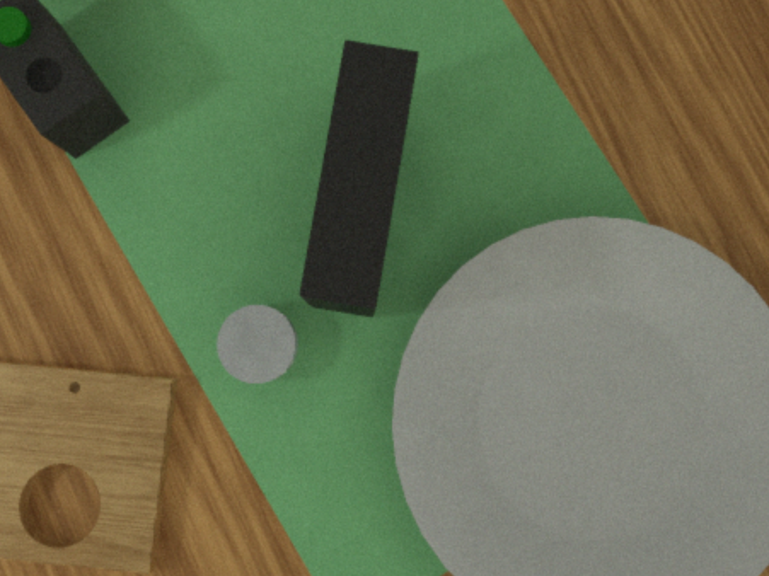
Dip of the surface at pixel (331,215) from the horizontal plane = 0°
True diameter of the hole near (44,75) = 16 mm
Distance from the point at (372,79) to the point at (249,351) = 141 mm
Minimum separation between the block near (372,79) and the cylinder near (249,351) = 12 mm
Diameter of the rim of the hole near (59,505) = 37 mm
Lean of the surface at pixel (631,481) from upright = 90°
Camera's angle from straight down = 4°
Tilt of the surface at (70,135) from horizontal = 90°
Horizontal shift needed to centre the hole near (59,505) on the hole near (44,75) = 189 mm
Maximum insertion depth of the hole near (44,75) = 7 mm
